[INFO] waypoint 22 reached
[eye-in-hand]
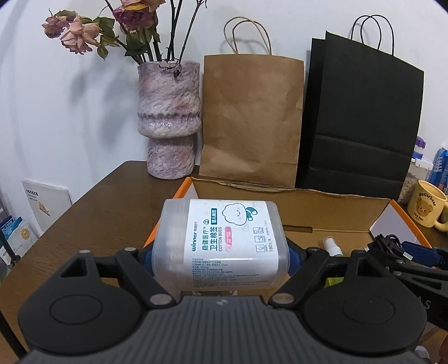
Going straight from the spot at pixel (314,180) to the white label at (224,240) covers 0.315 metres.
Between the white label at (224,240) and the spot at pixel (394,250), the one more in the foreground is the white label at (224,240).
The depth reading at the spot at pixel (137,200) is 0.353 metres.
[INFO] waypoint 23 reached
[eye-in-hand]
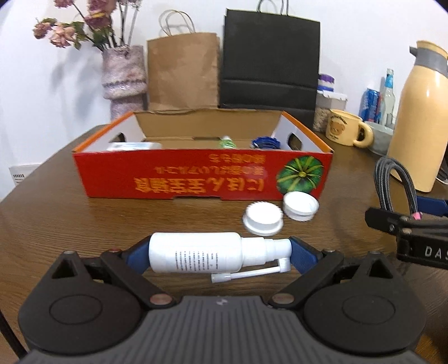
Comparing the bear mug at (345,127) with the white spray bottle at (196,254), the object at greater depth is the bear mug.
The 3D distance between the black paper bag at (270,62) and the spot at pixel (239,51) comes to 0.080 metres.
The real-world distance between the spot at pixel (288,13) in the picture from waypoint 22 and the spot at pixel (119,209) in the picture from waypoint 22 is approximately 0.524 metres.
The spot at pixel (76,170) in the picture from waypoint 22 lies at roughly 0.601 metres from the camera.
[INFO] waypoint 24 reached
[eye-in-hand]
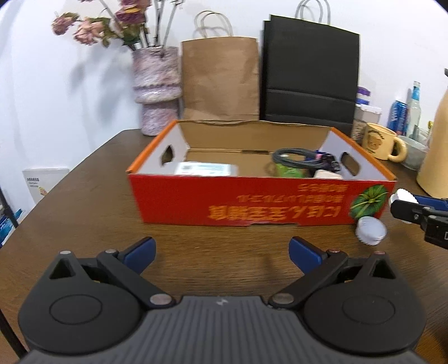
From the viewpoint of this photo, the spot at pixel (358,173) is 0.281 metres away.
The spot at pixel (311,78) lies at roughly 0.431 metres from the camera.
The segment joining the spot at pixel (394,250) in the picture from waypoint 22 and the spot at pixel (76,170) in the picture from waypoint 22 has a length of 0.828 metres.
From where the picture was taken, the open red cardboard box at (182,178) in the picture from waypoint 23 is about 0.235 metres away.
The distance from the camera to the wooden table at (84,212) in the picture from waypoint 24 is 0.255 metres.
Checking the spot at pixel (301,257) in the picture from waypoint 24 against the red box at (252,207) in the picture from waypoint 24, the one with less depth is the spot at pixel (301,257) in the picture from waypoint 24.
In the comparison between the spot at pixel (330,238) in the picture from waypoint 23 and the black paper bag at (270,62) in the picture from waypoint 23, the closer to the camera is the spot at pixel (330,238) in the picture from waypoint 23.
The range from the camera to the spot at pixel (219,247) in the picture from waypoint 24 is 0.214 metres.
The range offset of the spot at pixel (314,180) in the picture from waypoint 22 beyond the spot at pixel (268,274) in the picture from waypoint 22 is 0.264 metres.
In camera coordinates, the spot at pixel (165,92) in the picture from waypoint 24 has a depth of 0.467 metres.
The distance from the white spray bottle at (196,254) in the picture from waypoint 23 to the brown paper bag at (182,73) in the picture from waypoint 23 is 0.523 metres.
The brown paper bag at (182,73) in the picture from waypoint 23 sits 0.500 metres from the camera.
